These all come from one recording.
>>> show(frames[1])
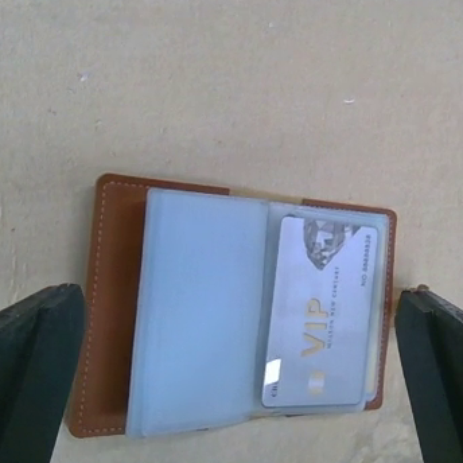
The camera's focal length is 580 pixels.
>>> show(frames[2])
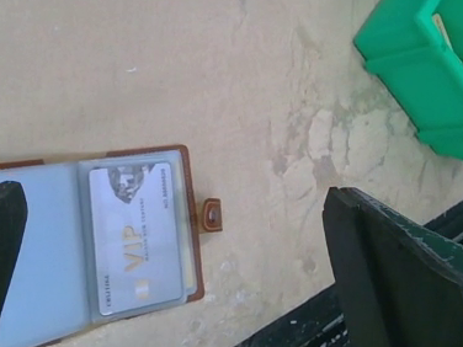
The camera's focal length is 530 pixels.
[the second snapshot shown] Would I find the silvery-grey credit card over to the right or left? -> left
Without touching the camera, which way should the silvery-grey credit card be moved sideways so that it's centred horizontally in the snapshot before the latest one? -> left
